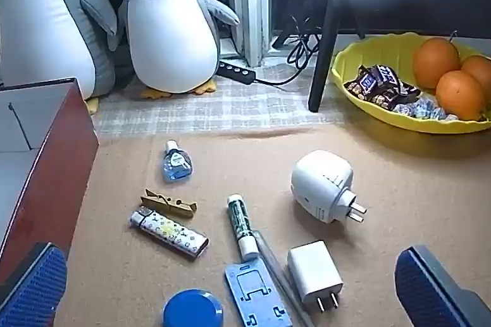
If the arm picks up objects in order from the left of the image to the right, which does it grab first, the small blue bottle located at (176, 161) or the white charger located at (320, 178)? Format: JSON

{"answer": "the small blue bottle"}

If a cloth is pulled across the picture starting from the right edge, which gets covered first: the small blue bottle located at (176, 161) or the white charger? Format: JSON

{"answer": "the white charger"}

